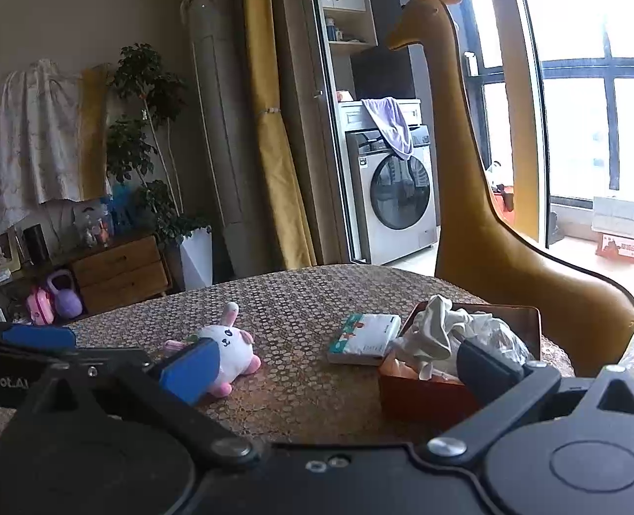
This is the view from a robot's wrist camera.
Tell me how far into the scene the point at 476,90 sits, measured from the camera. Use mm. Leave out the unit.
2461
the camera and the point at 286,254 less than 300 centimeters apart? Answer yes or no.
yes
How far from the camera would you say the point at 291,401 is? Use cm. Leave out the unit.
44.9
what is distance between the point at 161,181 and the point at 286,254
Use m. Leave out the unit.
0.833
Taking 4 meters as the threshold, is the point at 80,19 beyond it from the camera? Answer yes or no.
no
